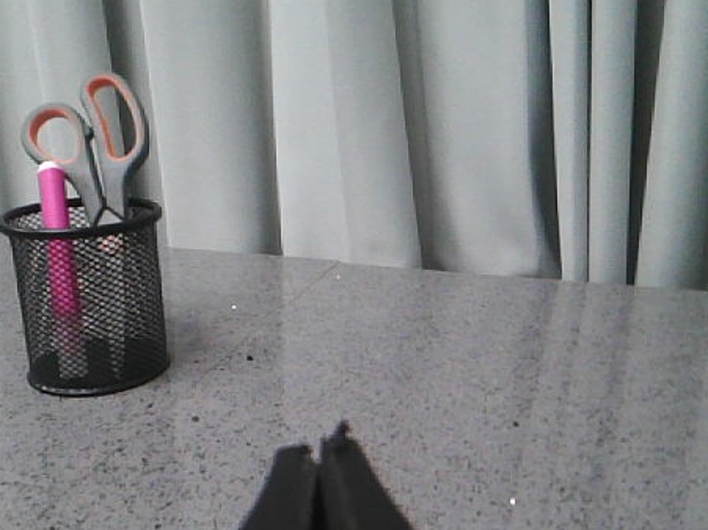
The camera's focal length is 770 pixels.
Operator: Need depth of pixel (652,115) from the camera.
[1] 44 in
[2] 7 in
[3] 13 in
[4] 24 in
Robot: 4
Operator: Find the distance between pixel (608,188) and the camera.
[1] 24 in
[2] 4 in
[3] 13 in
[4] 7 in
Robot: 1
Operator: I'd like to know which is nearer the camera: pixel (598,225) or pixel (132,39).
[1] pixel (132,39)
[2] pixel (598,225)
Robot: 2
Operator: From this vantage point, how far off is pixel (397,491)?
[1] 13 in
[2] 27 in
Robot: 1
